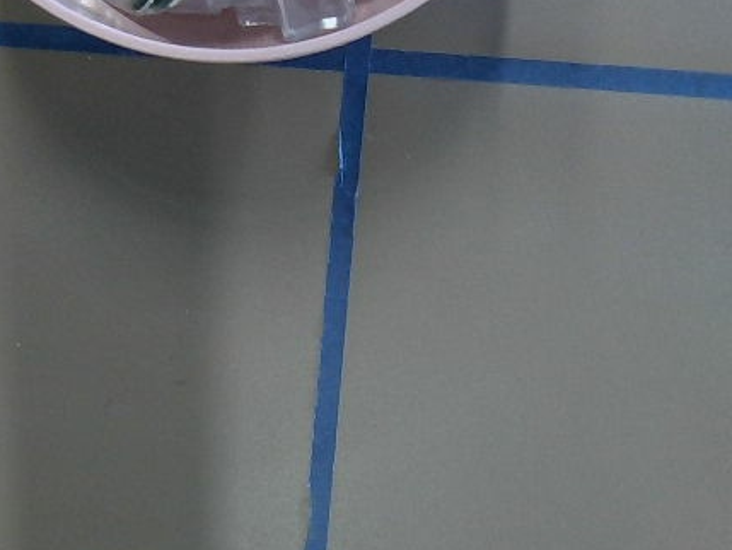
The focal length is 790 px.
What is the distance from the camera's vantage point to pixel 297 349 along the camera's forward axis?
0.332 m

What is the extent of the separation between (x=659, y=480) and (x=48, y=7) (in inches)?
11.74

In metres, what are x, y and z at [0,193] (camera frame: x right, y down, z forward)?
(-0.153, -0.034, 0.319)

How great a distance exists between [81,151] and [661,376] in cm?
25.9

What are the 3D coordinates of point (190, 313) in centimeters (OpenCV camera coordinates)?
(-7.4, 1.6, 32.8)

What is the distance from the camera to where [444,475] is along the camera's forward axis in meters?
0.341

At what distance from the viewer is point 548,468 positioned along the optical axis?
34.3 centimetres

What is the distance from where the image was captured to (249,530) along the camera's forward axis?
0.340 meters

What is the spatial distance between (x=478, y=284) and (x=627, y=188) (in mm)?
71

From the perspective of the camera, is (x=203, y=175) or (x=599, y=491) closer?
(x=203, y=175)

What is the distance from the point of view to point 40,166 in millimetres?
318

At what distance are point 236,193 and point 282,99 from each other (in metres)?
0.043

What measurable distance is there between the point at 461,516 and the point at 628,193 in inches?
5.99

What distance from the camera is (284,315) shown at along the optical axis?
330 millimetres

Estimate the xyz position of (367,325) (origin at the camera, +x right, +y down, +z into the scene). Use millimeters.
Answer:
(1, 21, 333)

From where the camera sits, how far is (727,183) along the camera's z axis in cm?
33.4

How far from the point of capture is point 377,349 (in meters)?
0.334

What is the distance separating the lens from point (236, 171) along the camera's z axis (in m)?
0.323

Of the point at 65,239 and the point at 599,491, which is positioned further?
the point at 599,491

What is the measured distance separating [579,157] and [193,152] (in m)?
0.158

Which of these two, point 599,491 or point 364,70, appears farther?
point 599,491
